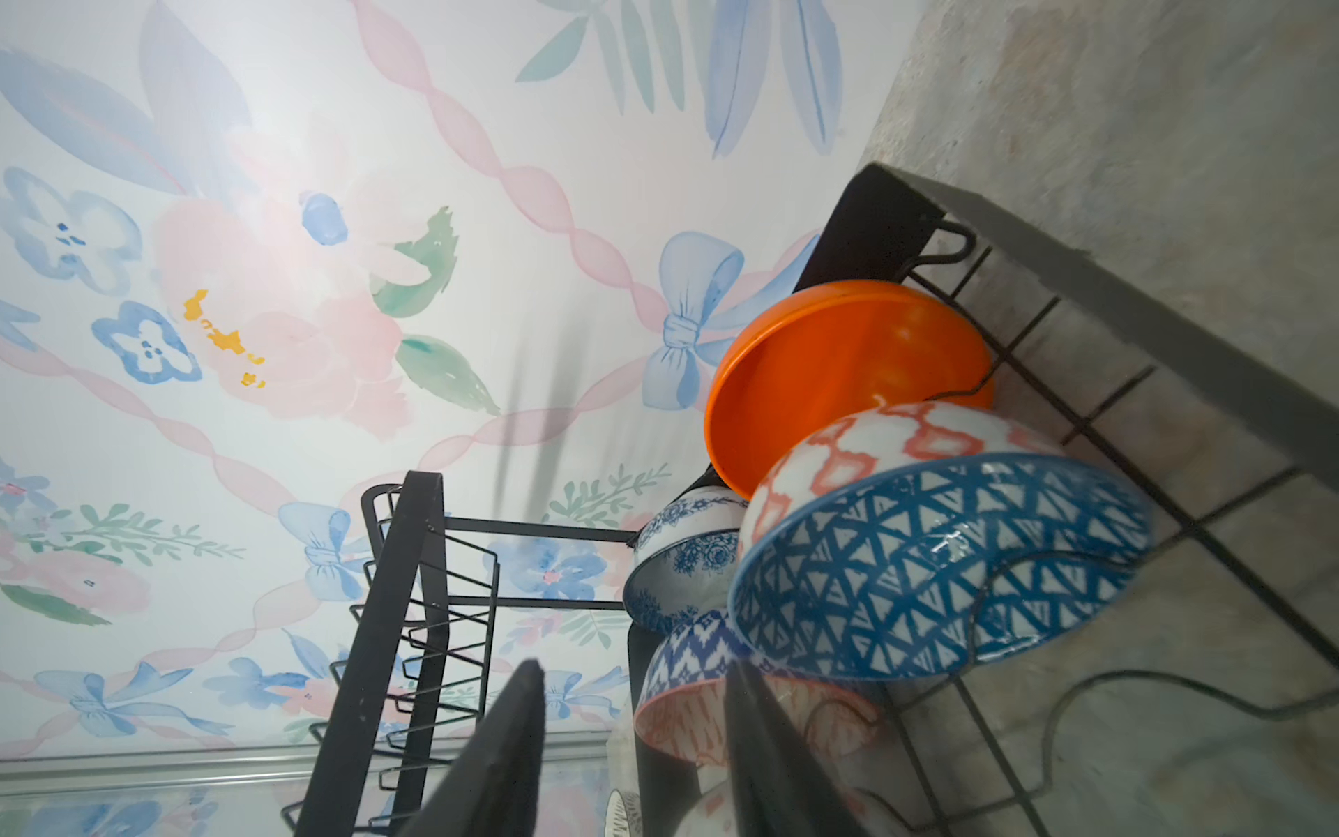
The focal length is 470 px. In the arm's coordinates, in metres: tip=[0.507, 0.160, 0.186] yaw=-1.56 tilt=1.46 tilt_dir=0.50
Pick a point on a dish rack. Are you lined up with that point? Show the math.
Dish rack: at (890, 213)
Where the gripper would land, going straight down: (1210, 702)
Offset right in the picture ~ 0.016 m (measured in the arm's xy plane; from this camera angle, the point appears left of the landing spot)
Offset up in the picture ~ 0.169 m
Picture right, in the arm's axes = (cos(yaw), sin(yaw)) = (cos(-1.56), sin(-1.56)) = (0.011, -1.000)
Picture up, in the arm's axes = (-sin(yaw), cos(yaw)) = (1.000, 0.011)
Move = offset right * picture right + offset up * picture up = 0.016 * (0.011, -1.000) + 0.169 * (1.000, 0.011) = (0.169, -0.014) m
New position = tip + move = (0.507, 0.160) + (0.169, -0.014) = (0.676, 0.146) m
Length of the move = sqrt(0.169**2 + (-0.014)**2) = 0.170 m
Lined up (within 0.02 m)? 0.170 >= 0.02, so no
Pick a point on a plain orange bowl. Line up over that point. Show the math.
Plain orange bowl: at (858, 344)
Where the gripper would land, going straight down: (1210, 702)
Offset right in the picture ~ -0.013 m
Offset up in the picture ~ 0.121 m
Picture right, in the arm's axes = (cos(yaw), sin(yaw)) = (cos(-1.56), sin(-1.56)) = (0.011, -1.000)
Picture up, in the arm's axes = (-sin(yaw), cos(yaw)) = (1.000, 0.011)
Move = offset right * picture right + offset up * picture up = -0.013 * (0.011, -1.000) + 0.121 * (1.000, 0.011) = (0.121, 0.014) m
New position = tip + move = (0.507, 0.160) + (0.121, 0.014) = (0.628, 0.174) m
Length of the move = sqrt(0.121**2 + 0.014**2) = 0.122 m
Lined up before the move (within 0.02 m)? 0.122 >= 0.02, so no
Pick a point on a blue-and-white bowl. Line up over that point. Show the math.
Blue-and-white bowl: at (667, 602)
Where the gripper would land, going straight down: (1210, 702)
Offset right in the picture ~ -0.204 m
Offset up in the picture ~ 0.070 m
Picture right, in the arm's axes = (cos(yaw), sin(yaw)) = (cos(-1.56), sin(-1.56)) = (0.011, -1.000)
Picture up, in the arm's axes = (-sin(yaw), cos(yaw)) = (1.000, 0.011)
Move = offset right * picture right + offset up * picture up = -0.204 * (0.011, -1.000) + 0.070 * (1.000, 0.011) = (0.068, 0.205) m
New position = tip + move = (0.507, 0.160) + (0.068, 0.205) = (0.575, 0.365) m
Length of the move = sqrt(0.068**2 + 0.205**2) = 0.216 m
Lined up before the move (within 0.02 m)? 0.216 >= 0.02, so no
